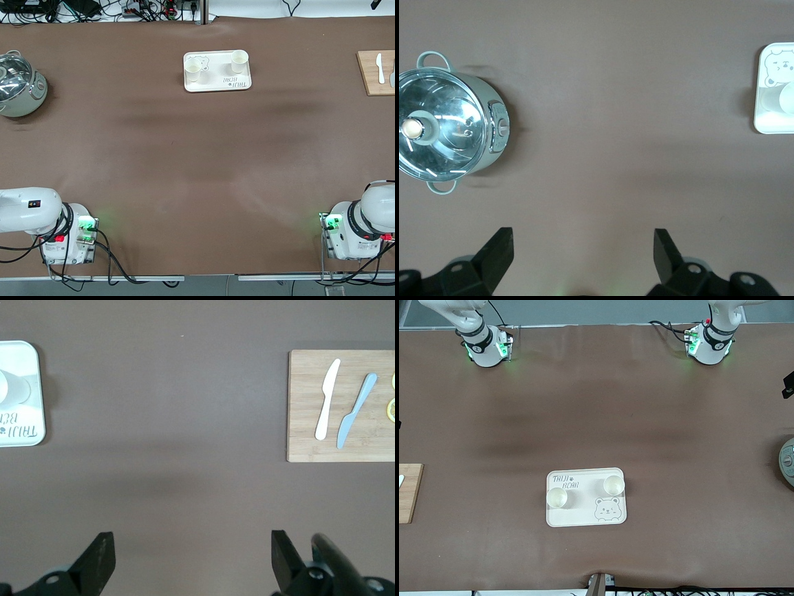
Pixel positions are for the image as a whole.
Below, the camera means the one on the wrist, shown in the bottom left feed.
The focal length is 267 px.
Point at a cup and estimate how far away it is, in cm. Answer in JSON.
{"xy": [2, 385], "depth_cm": 51.2}
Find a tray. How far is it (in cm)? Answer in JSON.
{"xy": [16, 427], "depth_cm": 56.8}
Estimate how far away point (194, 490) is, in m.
0.592
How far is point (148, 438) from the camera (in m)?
0.579
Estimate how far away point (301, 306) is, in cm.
55.6
